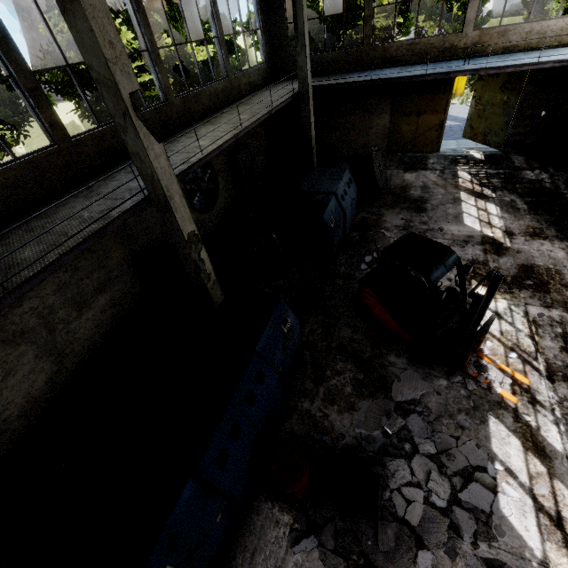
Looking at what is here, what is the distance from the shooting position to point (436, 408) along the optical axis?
5918 mm

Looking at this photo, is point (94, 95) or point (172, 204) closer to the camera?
point (172, 204)

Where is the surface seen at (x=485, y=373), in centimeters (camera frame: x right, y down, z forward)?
(445, 197, 626)

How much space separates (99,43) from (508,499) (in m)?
9.69

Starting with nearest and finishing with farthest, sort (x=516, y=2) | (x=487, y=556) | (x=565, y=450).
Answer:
(x=487, y=556) → (x=565, y=450) → (x=516, y=2)

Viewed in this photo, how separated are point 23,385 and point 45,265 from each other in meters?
4.10

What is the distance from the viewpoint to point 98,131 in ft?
24.1

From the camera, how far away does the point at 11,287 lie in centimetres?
412

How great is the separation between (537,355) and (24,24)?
111 meters

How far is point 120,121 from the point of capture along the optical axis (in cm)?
502

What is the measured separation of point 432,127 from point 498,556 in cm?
1682

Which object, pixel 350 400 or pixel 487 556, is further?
pixel 350 400

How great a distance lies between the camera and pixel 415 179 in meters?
13.5

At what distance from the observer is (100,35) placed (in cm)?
424

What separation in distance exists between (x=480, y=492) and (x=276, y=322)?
15.2ft

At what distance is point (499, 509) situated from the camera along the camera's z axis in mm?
4645

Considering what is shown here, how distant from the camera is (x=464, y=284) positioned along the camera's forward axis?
629cm

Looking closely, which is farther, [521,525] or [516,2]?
[516,2]

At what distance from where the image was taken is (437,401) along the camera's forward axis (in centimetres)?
602

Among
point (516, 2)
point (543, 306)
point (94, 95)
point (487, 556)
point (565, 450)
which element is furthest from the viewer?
point (516, 2)

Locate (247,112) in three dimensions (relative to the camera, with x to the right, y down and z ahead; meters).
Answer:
(-1.39, -6.49, 10.73)

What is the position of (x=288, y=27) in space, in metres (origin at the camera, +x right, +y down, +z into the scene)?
(0.25, -13.09, 14.52)

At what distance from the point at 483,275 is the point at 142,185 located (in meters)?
9.59
